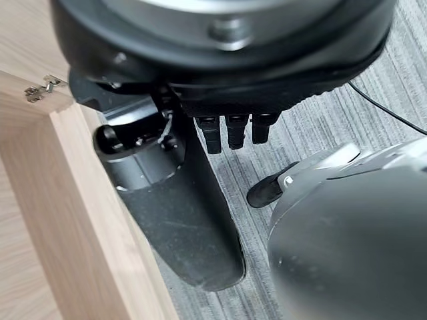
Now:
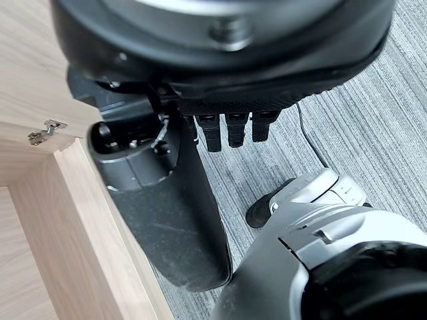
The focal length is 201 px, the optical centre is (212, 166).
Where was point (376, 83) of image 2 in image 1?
[390, 73]
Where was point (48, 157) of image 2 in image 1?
[43, 118]
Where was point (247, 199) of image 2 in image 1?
[249, 179]
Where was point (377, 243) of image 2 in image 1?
out of view
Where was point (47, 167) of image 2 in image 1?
[42, 128]
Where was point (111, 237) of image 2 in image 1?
[109, 206]
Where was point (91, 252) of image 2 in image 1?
[87, 220]
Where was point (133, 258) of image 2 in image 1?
[130, 229]
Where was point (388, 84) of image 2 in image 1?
[401, 76]
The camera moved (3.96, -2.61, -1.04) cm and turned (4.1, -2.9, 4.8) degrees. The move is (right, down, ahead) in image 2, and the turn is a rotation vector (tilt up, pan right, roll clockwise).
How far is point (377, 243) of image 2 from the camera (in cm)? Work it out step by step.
In image 1: out of view, so can't triangulate
Estimated depth ≈ 8.3 cm
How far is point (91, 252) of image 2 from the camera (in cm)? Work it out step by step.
In image 1: (87, 220)
Lens distortion: small
With the camera's turn undone = (87, 220) rotated by (-4.1, 2.9, -4.8) degrees = (103, 244)
Disparity in x = 103 - 91 = 12 px
Pixels from centre = 103 - 212 = -109 px
Depth = (focal length * move right - pixels from centre * move ahead) / disparity = (201 * 3.96 - (-109) * (-1.04)) / 12 = (795.96 - 113.36) / 12 = 682.6 / 12 = 56.9 cm
